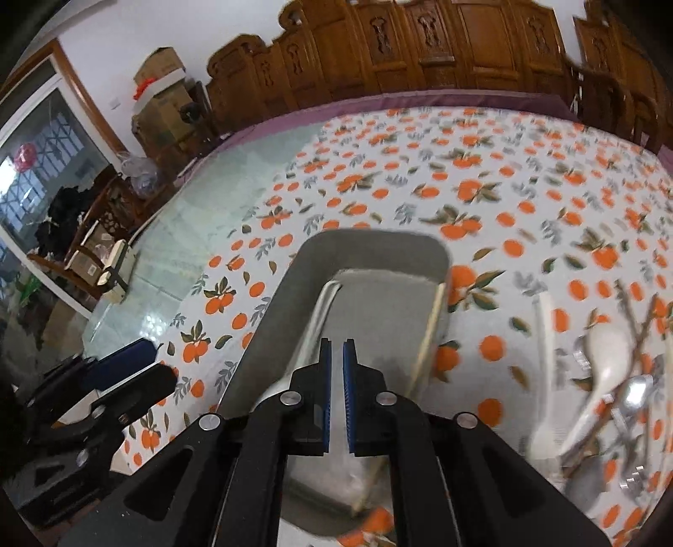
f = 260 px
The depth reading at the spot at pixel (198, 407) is 0.222 m.
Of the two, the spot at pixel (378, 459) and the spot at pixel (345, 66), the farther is the spot at pixel (345, 66).
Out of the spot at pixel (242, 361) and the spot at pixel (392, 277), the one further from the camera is the spot at pixel (392, 277).
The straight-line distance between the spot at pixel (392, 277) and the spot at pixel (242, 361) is 0.144 m.
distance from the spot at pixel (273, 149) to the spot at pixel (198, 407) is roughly 0.578 m
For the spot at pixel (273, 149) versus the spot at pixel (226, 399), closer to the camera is the spot at pixel (226, 399).
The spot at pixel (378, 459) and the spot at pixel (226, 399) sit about 0.115 m from each other.
